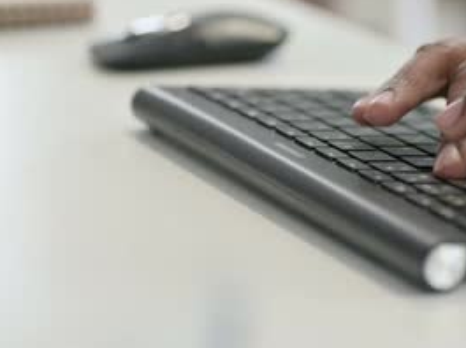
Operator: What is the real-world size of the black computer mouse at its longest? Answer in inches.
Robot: 4.2 in.
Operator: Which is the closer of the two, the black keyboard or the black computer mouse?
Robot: The black keyboard.
